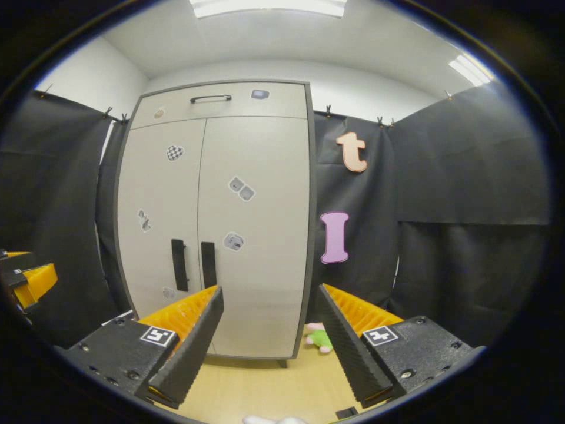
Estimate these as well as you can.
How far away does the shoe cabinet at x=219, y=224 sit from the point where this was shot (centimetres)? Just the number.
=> 39.9
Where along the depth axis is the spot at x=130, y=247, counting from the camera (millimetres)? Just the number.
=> 366
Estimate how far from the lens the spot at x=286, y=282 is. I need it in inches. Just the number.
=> 16.4
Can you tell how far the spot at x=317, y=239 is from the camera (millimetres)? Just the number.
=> 979
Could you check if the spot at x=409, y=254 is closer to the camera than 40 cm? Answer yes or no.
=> No
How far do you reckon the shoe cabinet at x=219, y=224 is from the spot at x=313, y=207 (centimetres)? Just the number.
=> 21.0
